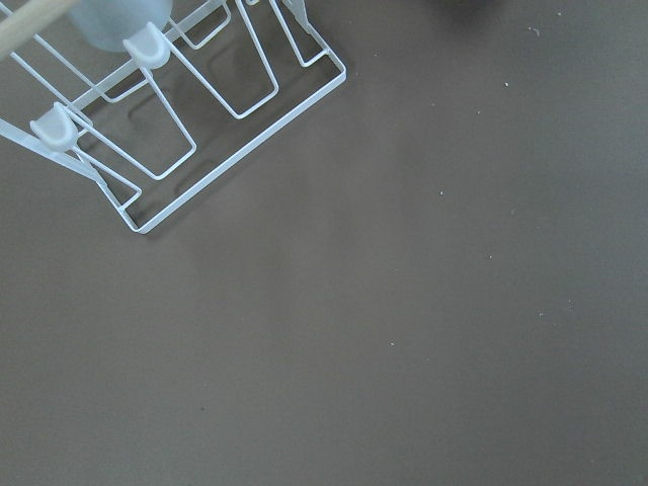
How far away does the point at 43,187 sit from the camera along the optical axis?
0.416 meters

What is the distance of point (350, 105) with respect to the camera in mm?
409

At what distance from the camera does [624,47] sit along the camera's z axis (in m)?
0.401

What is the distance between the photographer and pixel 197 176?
16.06 inches

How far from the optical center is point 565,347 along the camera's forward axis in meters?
0.375

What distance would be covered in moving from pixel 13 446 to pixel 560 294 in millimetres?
468

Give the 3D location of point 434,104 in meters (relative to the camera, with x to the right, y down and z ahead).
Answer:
(0.095, -0.121, 0.404)

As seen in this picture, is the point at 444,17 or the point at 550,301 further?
the point at 444,17

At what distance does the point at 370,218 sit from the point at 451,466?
0.207 m

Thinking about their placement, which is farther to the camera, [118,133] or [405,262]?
[118,133]

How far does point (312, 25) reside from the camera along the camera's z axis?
41.9 centimetres

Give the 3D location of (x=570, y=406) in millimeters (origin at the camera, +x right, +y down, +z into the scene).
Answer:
(194, 127, 370)

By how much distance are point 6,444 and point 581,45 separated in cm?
59.4

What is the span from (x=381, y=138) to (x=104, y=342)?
0.955 ft

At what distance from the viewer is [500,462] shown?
1.207 ft

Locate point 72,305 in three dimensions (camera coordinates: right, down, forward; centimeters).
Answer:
(-21.5, 5.1, 40.2)

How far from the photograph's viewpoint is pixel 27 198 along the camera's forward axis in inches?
16.35

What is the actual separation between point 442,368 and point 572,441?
0.373 ft

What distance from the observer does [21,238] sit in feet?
1.349

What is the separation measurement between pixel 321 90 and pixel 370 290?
0.574ft

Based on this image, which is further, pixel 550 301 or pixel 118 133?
pixel 118 133
